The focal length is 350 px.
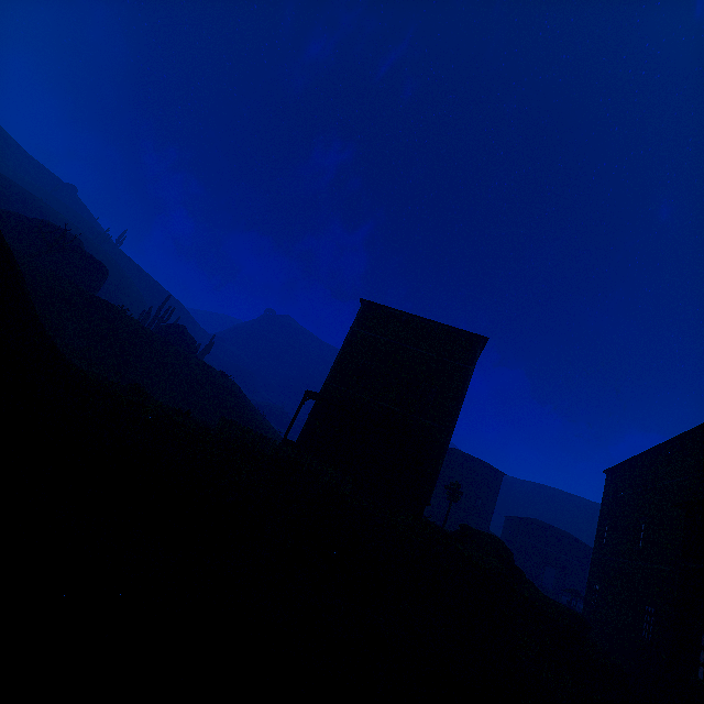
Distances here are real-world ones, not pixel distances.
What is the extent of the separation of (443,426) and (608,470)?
1602 centimetres

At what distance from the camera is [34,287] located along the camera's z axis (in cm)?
2341

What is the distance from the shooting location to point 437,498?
43.3m

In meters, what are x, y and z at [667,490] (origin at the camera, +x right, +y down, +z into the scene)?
(15.61, 6.84, 17.44)

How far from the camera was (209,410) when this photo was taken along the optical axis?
31594 millimetres

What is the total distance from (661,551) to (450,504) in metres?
11.3

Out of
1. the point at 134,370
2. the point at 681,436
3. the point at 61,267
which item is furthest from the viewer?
the point at 61,267

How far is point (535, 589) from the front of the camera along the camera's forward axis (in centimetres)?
1648

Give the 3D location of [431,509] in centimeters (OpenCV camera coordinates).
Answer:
(973, 1925, 4294)

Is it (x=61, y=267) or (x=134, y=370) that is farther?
(x=61, y=267)

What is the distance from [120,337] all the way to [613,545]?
37.0 meters

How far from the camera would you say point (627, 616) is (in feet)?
58.2

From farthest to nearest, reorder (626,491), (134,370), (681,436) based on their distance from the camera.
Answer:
1. (134,370)
2. (626,491)
3. (681,436)

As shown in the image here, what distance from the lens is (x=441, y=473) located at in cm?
4434

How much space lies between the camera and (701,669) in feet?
35.3

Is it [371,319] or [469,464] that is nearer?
[371,319]

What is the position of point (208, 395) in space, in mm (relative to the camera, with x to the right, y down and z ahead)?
(-13636, 4127, 33438)

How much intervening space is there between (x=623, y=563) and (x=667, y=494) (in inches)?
219

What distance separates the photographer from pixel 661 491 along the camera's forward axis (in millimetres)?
17938

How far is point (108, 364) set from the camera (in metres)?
24.8

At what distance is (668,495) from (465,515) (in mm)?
28732

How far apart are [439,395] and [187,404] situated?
2168 centimetres

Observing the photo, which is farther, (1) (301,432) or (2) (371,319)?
(2) (371,319)
